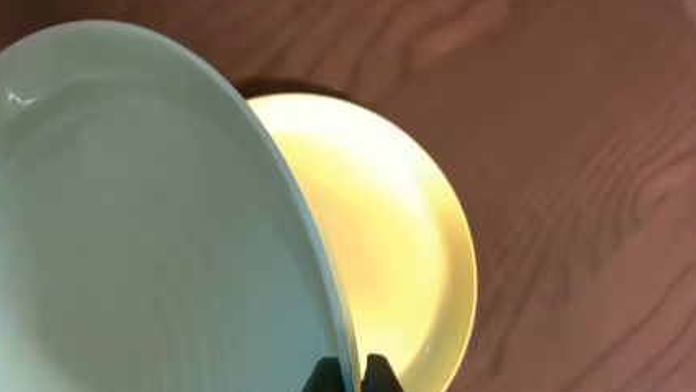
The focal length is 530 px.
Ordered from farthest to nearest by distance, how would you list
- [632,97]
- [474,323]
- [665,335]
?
[632,97]
[665,335]
[474,323]

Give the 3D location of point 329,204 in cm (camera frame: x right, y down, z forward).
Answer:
(-1.0, 0.5, 30.2)

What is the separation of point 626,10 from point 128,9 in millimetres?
376

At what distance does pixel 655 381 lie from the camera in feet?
1.186

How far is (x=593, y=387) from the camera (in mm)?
342

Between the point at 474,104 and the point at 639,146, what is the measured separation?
147mm

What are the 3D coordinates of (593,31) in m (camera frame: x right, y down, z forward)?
(0.190, -0.127, 0.414)

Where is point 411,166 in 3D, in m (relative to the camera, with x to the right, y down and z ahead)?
(0.038, -0.017, 0.319)

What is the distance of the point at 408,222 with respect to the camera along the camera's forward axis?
0.317 metres

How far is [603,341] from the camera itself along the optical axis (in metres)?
0.353

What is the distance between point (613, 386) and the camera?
34.8 centimetres

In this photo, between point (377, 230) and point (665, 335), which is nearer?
point (377, 230)

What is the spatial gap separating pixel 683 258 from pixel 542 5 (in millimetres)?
217

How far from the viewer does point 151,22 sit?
11.58 inches

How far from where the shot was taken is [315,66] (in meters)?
0.324

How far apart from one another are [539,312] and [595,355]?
5.1 cm

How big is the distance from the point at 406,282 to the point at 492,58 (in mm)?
173

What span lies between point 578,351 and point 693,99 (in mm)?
245

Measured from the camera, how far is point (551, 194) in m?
0.364

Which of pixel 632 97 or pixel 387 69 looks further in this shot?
pixel 632 97

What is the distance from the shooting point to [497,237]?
1.119ft

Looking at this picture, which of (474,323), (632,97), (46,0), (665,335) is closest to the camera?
(46,0)

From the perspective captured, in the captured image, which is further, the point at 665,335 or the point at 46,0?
the point at 665,335
